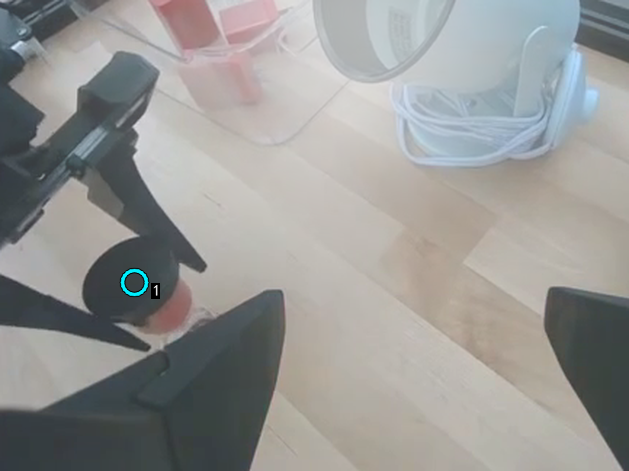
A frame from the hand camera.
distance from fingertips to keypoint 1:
6.9 inches
